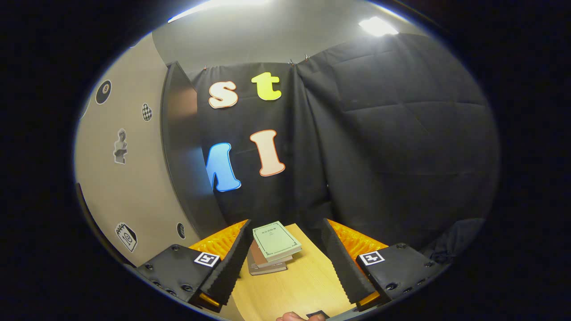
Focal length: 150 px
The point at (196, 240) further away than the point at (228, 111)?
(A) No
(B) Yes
(A) No
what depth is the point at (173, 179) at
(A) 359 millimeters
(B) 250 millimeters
(B) 250 millimeters
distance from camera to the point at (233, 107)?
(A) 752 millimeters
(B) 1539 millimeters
(A) 752 millimeters
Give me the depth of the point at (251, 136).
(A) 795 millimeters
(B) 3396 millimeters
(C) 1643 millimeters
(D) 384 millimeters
(A) 795 millimeters
